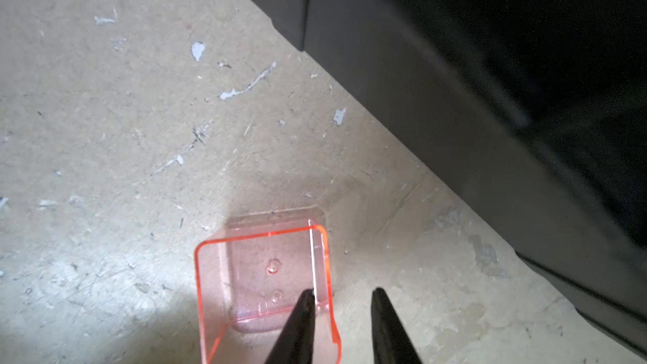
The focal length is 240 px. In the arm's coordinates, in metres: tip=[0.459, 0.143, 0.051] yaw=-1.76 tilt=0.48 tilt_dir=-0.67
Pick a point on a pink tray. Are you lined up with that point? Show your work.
Pink tray: pixel (259, 279)
Going straight down, the gripper lands at: (327, 262)
Offset right in the image ≈ -0.035 m
Offset up in the image ≈ -0.006 m
Image right, in the arm's axes = (cos(yaw), sin(yaw)) = (cos(-1.76), sin(-1.76)) = (-0.188, -0.982)
Image up, in the arm's axes = (-sin(yaw), cos(yaw)) = (0.982, -0.188)
Move = offset right * image right + offset up * image up = -0.035 * (-0.188, -0.982) + (-0.006) * (0.982, -0.188) = (0.001, 0.035) m
New position = tip + move = (0.459, 0.143) + (0.001, 0.035) = (0.460, 0.178) m
Length of the move = sqrt(0.001^2 + 0.035^2) = 0.035 m
Lined up (within 0.02 m)? 0.035 >= 0.02, so no
